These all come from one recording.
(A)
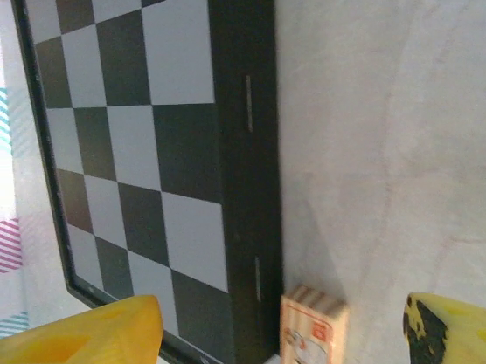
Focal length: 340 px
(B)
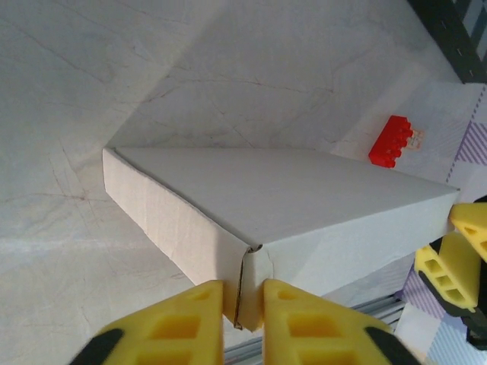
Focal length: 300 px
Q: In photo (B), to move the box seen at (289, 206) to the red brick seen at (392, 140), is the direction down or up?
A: Up
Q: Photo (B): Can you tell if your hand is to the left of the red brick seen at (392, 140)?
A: Yes
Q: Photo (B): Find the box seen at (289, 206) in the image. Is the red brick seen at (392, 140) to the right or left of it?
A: Right
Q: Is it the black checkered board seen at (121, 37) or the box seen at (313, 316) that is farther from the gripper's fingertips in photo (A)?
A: The black checkered board
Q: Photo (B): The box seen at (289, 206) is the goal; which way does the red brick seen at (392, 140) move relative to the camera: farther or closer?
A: Closer
